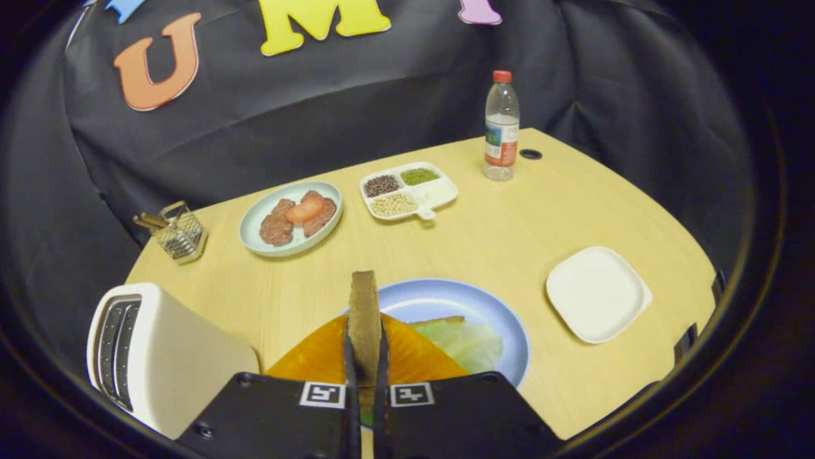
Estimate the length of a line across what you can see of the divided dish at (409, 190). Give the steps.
Actual size: about 16.6 cm
Edge pixels: (366, 204), (453, 183)
Size in pixels = sqrt((453 - 366)^2 + (204 - 183)^2) = 89 px
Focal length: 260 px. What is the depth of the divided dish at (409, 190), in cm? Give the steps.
Distance = focal length * actual size / size in pixels = 260 * 16.6 / 89 = 48.5 cm
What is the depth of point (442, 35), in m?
0.566
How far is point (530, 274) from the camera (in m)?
0.266
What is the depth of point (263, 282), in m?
0.338
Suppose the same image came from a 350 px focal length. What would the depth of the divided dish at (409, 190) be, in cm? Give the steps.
Distance = focal length * actual size / size in pixels = 350 * 16.6 / 89 = 65.3 cm
